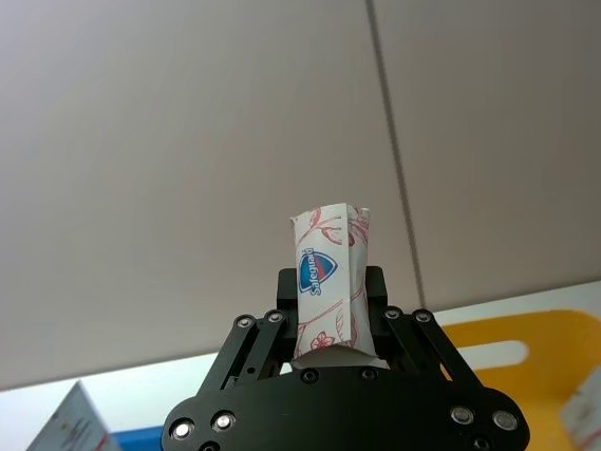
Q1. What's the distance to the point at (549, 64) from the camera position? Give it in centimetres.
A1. That's 42.5 centimetres.

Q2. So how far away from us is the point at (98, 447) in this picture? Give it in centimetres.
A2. The camera is 34.0 centimetres from the point at (98, 447).

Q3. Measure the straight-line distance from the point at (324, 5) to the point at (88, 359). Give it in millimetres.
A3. It's about 572 millimetres.

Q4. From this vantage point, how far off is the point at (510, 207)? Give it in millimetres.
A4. I'd say 479 millimetres.

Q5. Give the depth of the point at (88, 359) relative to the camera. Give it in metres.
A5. I'd say 0.614 metres.

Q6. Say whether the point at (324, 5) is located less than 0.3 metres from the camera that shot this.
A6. no

